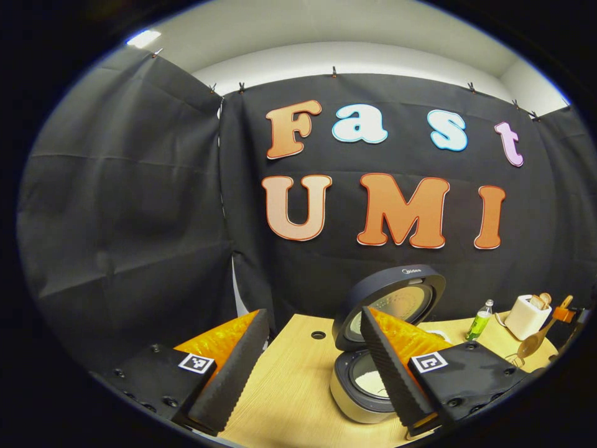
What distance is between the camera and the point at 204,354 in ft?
0.252

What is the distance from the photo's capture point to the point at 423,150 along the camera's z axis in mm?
633

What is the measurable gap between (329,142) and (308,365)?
37.48 inches

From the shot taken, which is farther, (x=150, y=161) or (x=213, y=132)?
(x=213, y=132)

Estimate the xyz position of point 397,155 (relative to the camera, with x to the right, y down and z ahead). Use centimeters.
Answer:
(38.7, -31.4, 67.6)

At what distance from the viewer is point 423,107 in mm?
602

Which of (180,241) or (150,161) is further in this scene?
(180,241)

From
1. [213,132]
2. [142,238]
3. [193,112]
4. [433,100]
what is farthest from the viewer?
[213,132]

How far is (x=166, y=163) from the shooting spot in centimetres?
62.6

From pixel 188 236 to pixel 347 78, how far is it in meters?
1.118

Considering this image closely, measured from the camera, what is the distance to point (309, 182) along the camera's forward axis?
80.3 cm

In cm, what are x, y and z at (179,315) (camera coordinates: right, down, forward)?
(-48.5, 40.7, 61.2)

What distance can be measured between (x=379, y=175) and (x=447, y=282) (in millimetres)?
596

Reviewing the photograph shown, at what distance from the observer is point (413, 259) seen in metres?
0.684

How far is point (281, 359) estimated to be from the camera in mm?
506

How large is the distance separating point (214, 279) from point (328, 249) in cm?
56.1

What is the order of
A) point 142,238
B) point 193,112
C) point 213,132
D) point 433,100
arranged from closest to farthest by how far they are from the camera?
point 142,238
point 433,100
point 193,112
point 213,132

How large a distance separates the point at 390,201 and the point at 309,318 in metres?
0.676

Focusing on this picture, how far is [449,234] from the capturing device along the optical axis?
2.042 feet

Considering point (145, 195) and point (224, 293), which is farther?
point (224, 293)

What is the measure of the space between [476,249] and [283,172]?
3.083ft

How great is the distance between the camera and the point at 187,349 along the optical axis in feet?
0.257

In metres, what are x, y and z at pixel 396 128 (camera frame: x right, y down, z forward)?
(0.399, -0.456, 0.664)
